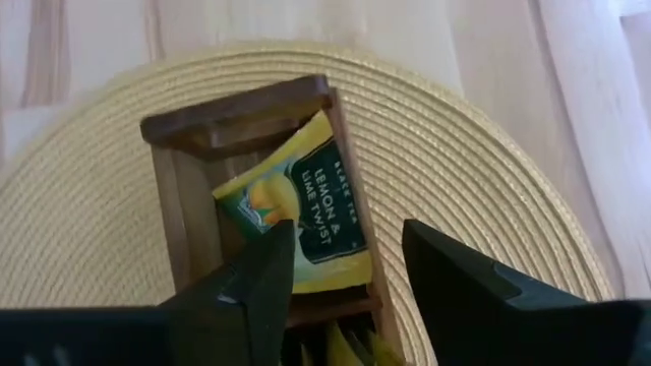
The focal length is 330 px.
Q1. Should the TCP slide left or right to align with the yellow sachet at pixel (306, 204)?
A1. That's left.

Q2. Distance from the jaw tips to the yellow sachet at pixel (306, 204) along the approach axis?
A2. About 22mm along the axis.

